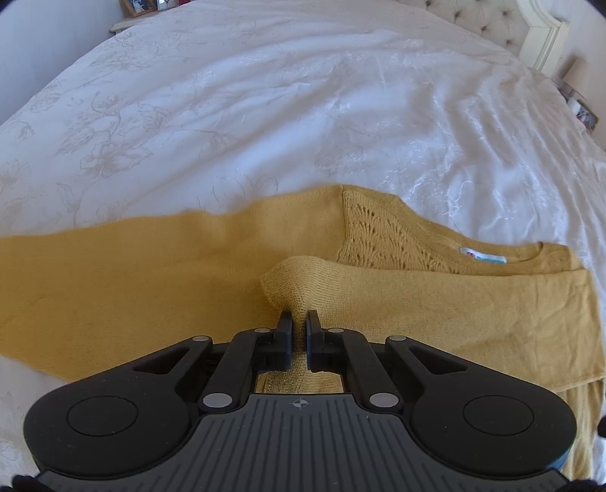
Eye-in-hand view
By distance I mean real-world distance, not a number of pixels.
Say how far point (102, 265) is from point (517, 358).
=> 34.7 centimetres
Point (180, 170) or point (209, 258): which one is farther away from the camera?
=> point (180, 170)
Estimate the camera's range to point (100, 286).
=> 16.9 centimetres
depth from camera for point (102, 265)
=> 17.7 centimetres
What's the z-distance of point (289, 116) from the camera?
=> 28.7 centimetres
Along the viewing direction, how far away is point (517, 358)?
=> 17.6 centimetres
Please tell me the depth of point (123, 320) as seen from the camera.
=> 16.1 centimetres
